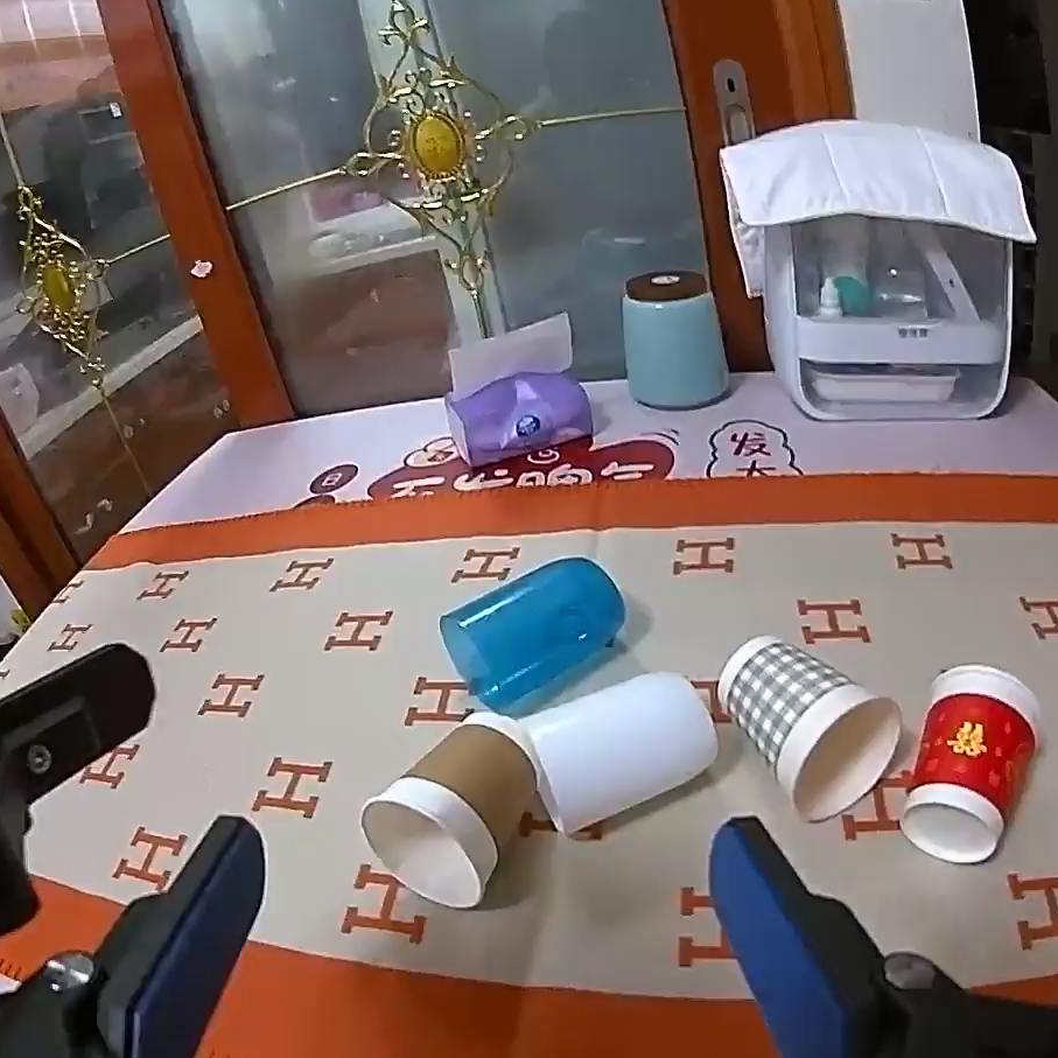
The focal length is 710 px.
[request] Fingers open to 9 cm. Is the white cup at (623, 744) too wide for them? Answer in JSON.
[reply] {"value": false}
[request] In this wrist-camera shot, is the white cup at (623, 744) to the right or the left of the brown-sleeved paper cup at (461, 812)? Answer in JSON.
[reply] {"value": "right"}
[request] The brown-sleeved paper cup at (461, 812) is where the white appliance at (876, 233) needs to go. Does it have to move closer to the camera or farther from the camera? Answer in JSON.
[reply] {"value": "closer"}
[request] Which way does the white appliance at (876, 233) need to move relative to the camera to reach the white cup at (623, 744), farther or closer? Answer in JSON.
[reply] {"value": "closer"}
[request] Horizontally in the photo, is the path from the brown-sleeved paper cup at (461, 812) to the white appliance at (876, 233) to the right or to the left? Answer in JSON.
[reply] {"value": "right"}
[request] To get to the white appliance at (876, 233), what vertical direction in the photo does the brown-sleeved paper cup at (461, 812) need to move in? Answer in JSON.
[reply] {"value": "up"}
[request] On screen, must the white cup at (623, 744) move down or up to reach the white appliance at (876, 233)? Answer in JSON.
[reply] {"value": "up"}
